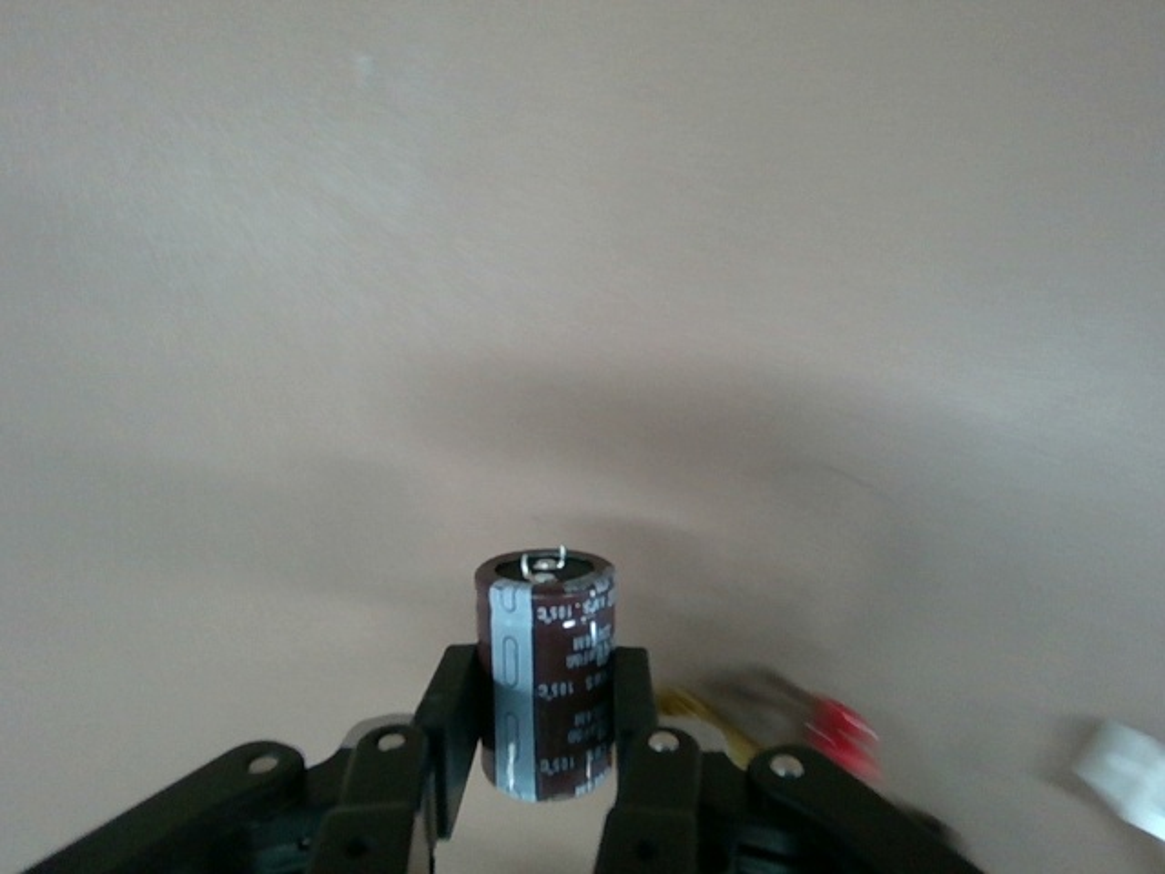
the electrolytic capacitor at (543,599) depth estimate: 14.2 cm
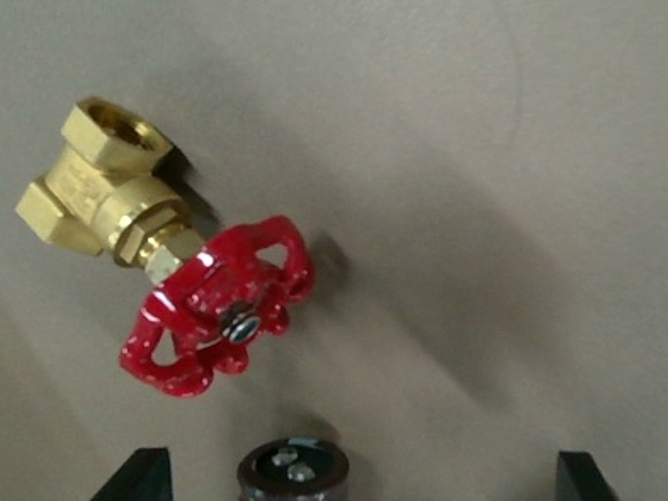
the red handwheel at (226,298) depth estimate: 14.3 cm
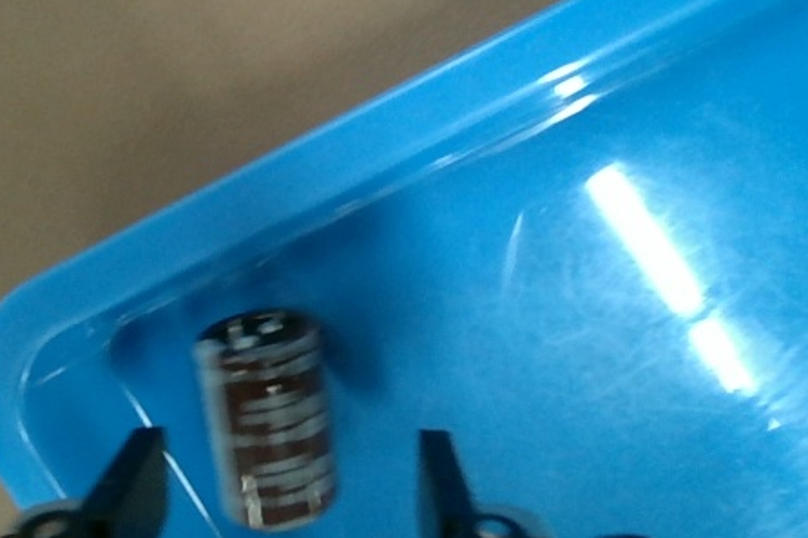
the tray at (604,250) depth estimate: 16.9 cm
